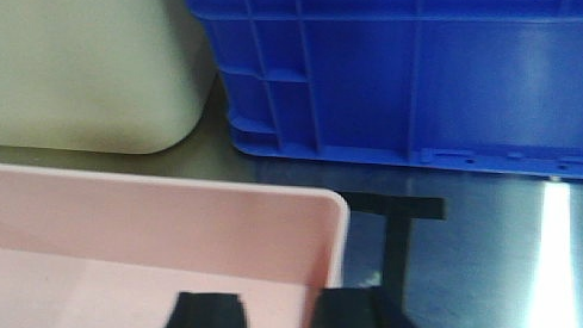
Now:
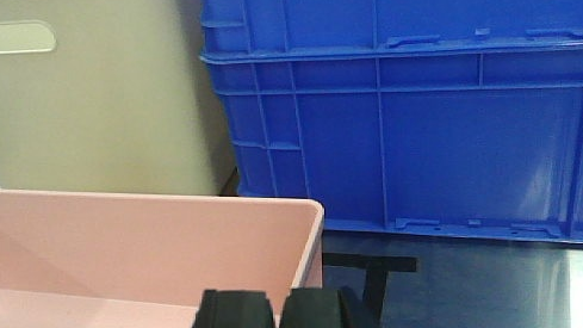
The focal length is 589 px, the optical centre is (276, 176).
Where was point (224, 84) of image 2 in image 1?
[203, 2]
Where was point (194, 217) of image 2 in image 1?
[185, 202]
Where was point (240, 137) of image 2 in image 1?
[228, 62]
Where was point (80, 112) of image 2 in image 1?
[13, 40]
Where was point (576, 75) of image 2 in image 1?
out of view
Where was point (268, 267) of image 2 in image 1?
[279, 248]
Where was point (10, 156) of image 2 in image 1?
out of view
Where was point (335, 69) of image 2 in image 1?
out of view
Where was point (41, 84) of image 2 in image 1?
out of view
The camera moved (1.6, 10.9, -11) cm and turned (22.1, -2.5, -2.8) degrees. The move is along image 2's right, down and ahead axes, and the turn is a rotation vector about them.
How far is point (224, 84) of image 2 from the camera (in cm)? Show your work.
In image 1: (203, 2)
Lens distortion: small
Without the rotation = (203, 2) rotated by (-22.1, 2.5, 2.8) degrees = (234, 232)
Shift in y = 232 - 84 = 148 px
Pixels from centre = 232 - 176 = 56 px
Depth = (focal length * move down - pixels from centre * move ahead) / shift = (589 * 10.9 - 56 * (-11)) / 148 = (6420.1 - (-616)) / 148 = 7036.1 / 148 = 47.5 cm
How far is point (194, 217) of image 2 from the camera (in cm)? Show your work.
In image 1: (185, 202)
Lens distortion: small
Without the rotation = (185, 202) rotated by (-22.1, 2.5, 2.8) degrees = (197, 440)
Shift in y = 440 - 217 = 223 px
Pixels from centre = 440 - 176 = 264 px
Depth = (focal length * move down - pixels from centre * move ahead) / shift = (589 * 10.9 - 264 * (-11)) / 223 = (6420.1 - (-2904)) / 223 = 9324.1 / 223 = 41.8 cm
